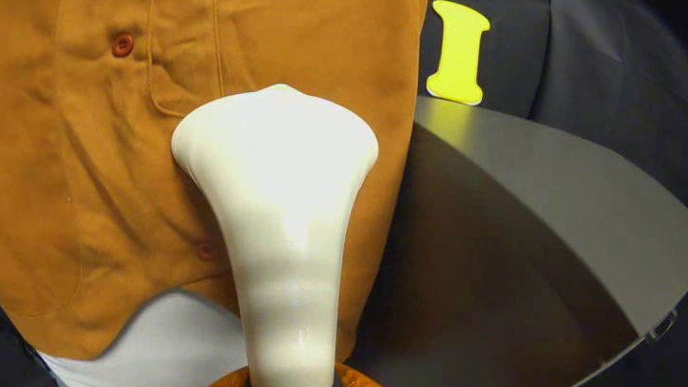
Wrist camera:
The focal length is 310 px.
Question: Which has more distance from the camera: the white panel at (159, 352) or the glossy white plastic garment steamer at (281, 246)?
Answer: Probably the white panel.

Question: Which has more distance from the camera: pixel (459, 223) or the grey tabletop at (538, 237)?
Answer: Probably pixel (459, 223).

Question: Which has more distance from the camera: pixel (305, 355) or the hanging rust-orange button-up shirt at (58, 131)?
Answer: Probably the hanging rust-orange button-up shirt at (58, 131).

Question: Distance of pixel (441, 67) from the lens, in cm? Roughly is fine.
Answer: Somewhere near 63 centimetres.

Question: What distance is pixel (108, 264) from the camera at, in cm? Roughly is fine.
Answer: Roughly 16 centimetres from the viewpoint.

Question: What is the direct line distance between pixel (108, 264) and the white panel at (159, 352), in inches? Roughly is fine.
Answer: The distance is about 4 inches.

